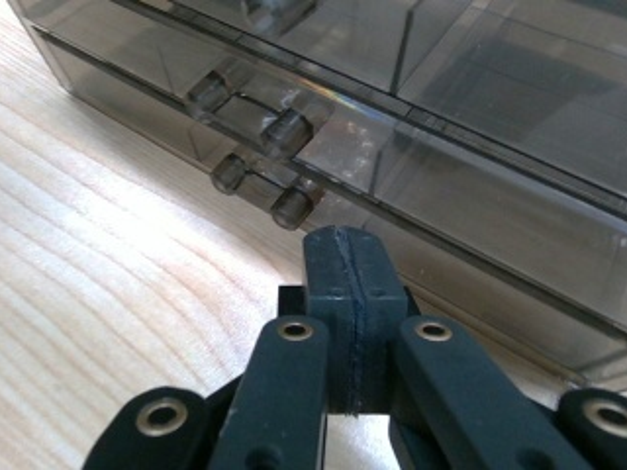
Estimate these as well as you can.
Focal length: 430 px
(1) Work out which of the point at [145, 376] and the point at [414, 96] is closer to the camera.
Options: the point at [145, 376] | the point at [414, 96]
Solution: the point at [414, 96]
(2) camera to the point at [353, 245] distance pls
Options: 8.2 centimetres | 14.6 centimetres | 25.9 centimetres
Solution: 8.2 centimetres
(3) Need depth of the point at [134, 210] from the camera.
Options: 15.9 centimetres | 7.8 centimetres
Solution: 15.9 centimetres
